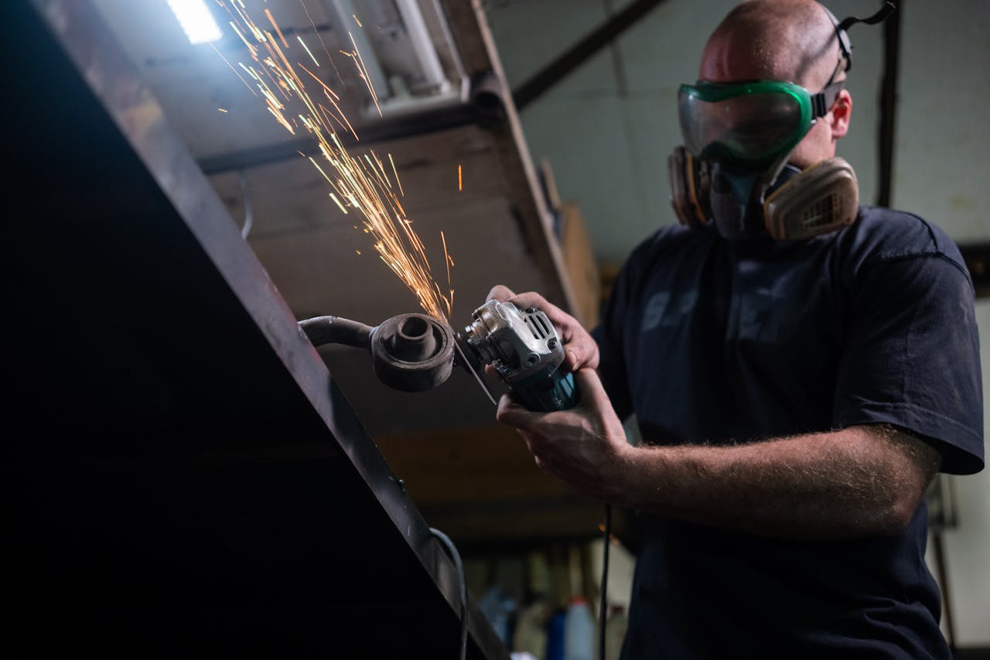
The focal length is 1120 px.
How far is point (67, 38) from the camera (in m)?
0.682
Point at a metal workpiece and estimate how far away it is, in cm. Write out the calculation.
Location: (394, 347)
Edges: (299, 323), (453, 360)
Size in the image = sqrt((453 - 299)^2 + (360 - 323)^2) = 158 px
Physical size ≈ 13.5 cm
Depth = focal length * physical size / size in the image = 1120 * 13.5 / 158 = 95.7 cm
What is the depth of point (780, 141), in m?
1.253
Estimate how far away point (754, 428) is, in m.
1.179
